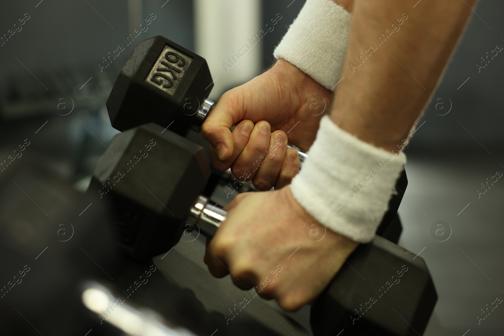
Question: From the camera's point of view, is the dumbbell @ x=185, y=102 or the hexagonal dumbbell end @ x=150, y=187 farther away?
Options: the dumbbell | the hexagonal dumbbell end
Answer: the dumbbell

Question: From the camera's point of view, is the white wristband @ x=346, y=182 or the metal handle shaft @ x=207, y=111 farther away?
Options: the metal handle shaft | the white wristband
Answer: the metal handle shaft

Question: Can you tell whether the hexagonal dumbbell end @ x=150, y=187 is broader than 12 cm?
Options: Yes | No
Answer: No

